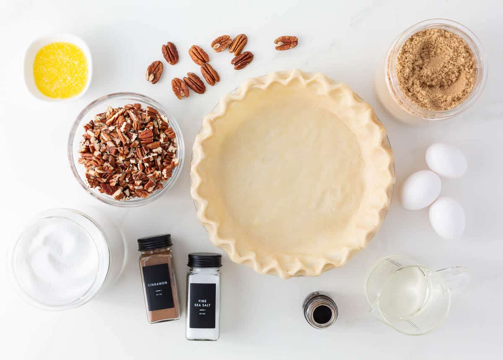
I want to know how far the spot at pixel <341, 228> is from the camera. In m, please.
roughly 0.66 m
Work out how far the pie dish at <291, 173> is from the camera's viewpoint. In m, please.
roughly 0.66 m
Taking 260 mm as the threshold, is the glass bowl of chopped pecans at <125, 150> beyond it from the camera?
yes
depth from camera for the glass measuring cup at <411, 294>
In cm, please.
roughly 65 cm
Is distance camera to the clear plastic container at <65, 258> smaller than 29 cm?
no
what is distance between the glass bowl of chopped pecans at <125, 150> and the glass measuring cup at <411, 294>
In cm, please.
roughly 38 cm
